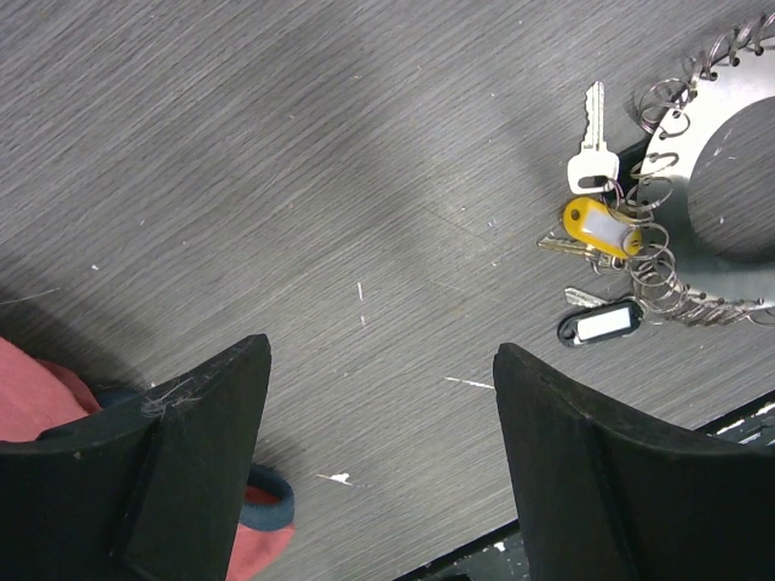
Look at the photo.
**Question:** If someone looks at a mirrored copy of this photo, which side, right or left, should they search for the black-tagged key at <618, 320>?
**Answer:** Left.

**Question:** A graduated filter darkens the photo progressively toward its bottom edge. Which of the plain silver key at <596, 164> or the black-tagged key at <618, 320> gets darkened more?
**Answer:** The black-tagged key.

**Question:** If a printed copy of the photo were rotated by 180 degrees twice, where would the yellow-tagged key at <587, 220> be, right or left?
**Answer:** Right.

